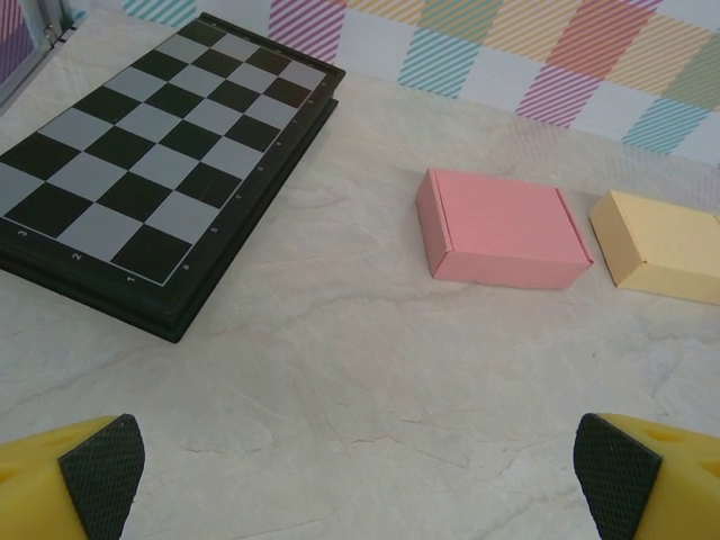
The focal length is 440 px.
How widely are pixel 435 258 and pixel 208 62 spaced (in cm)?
30.7

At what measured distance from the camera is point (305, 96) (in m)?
0.460

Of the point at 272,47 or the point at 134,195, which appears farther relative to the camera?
the point at 272,47

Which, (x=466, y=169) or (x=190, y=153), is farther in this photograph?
(x=466, y=169)

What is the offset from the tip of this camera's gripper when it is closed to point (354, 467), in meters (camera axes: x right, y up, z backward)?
(0.000, -0.098, -0.207)

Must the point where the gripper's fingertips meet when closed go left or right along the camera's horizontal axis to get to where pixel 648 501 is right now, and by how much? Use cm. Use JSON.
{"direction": "right", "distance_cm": 4.7}

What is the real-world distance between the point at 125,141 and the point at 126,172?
0.037m

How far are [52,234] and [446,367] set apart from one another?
0.306 m

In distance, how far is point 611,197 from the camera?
0.491 meters

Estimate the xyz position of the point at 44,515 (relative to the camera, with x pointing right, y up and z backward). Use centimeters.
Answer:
(-4.6, -3.6, -6.5)

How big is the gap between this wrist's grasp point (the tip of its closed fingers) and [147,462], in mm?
234

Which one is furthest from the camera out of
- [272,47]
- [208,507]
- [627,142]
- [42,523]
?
[627,142]

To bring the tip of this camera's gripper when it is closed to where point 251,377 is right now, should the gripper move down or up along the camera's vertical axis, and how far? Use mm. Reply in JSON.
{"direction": "down", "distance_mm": 41}

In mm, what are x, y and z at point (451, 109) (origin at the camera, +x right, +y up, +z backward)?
(131, 217, -590)

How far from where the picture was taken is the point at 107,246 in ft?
0.994

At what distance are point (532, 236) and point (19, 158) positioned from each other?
1.414ft

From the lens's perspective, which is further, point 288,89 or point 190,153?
point 288,89

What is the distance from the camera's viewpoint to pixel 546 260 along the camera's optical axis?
40.3 centimetres

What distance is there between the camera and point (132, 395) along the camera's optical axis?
0.953ft

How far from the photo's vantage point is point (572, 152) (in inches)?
23.77

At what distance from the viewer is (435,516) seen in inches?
11.55

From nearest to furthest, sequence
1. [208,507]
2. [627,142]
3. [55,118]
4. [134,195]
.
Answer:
[208,507] → [134,195] → [55,118] → [627,142]

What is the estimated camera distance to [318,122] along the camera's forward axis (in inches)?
19.33

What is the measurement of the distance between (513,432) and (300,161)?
322 mm

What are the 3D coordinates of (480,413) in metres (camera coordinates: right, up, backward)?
(0.100, -0.111, -0.346)

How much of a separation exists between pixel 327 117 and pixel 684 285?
429 millimetres

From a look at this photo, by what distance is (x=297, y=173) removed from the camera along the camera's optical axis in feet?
1.470
